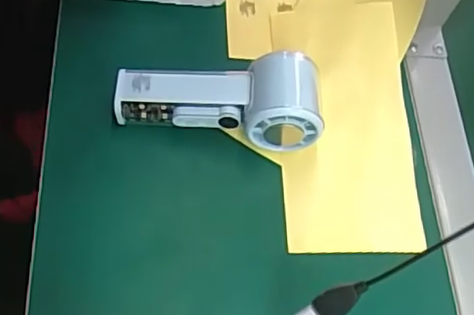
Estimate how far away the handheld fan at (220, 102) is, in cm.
44.7
